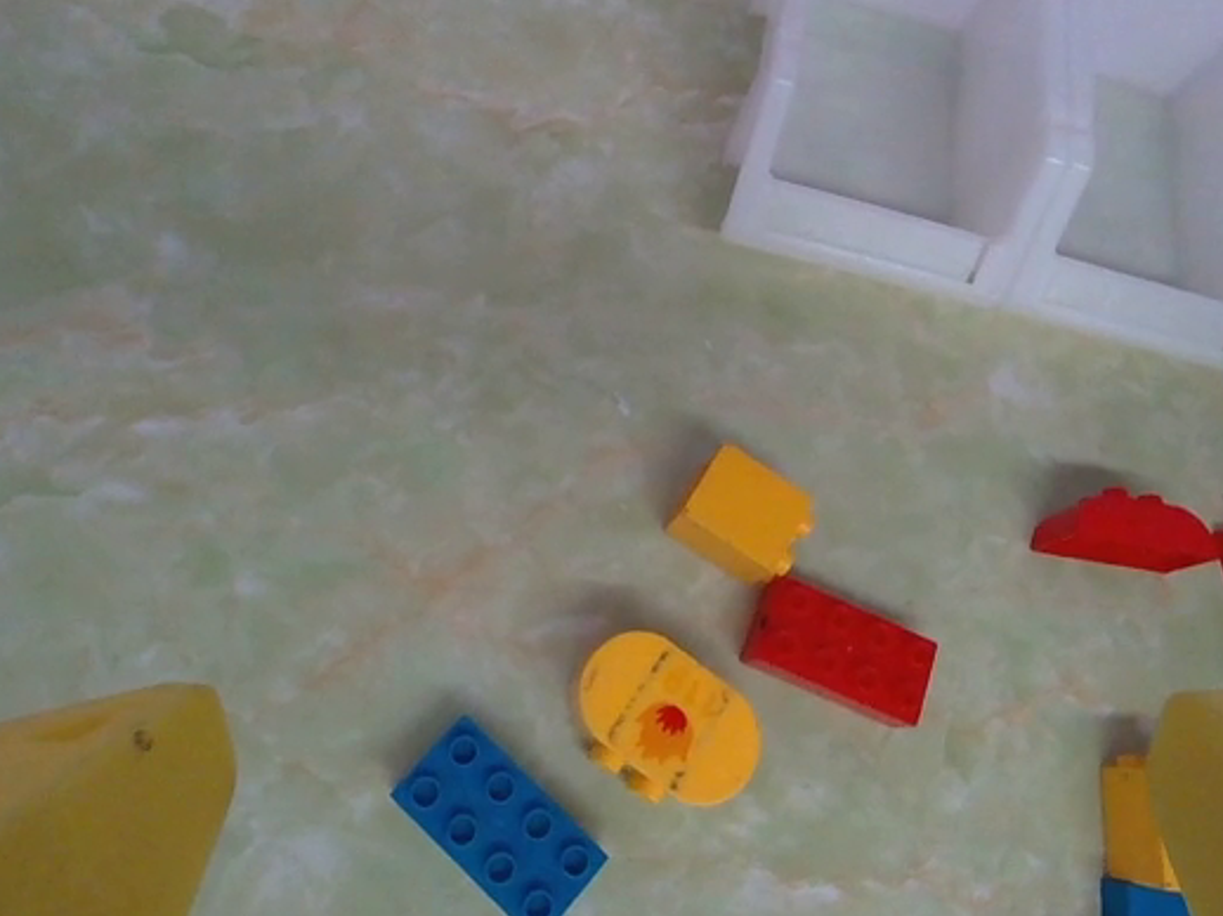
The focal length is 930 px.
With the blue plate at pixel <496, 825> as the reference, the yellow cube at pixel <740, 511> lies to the right in the picture.
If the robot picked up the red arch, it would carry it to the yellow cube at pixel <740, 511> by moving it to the left in the frame.
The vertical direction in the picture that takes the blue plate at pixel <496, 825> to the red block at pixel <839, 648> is up.
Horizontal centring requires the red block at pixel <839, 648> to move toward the left.
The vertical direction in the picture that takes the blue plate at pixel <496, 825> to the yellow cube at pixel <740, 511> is up.
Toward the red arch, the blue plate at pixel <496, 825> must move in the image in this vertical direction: up.
